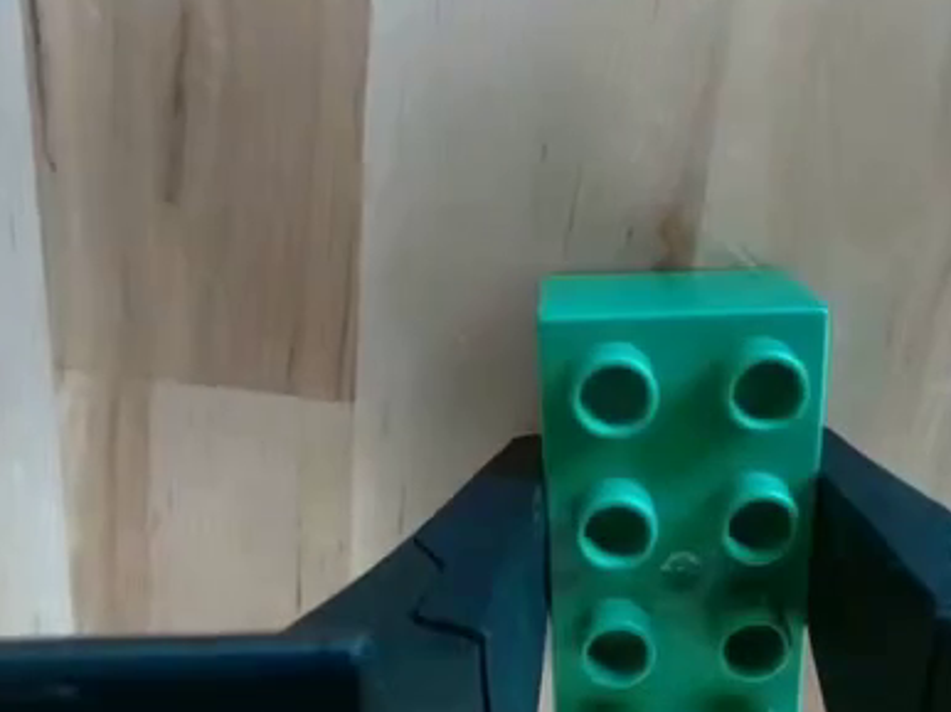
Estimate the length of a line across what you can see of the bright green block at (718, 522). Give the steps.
Real span ≈ 2.8 cm
Endpoints: (550, 522), (811, 522)
Span in pixels = 811 − 550 = 261 px
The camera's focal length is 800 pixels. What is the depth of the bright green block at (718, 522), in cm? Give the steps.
Distance from the camera = focal length × real span / span in pixels = 800 × 2.8 / 261 = 8.6 cm
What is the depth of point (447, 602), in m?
0.064
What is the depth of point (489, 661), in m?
0.068
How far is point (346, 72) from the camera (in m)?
0.096
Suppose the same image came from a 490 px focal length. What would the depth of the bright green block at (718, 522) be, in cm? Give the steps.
Distance from the camera = focal length × real span / span in pixels = 490 × 2.8 / 261 = 5.3 cm
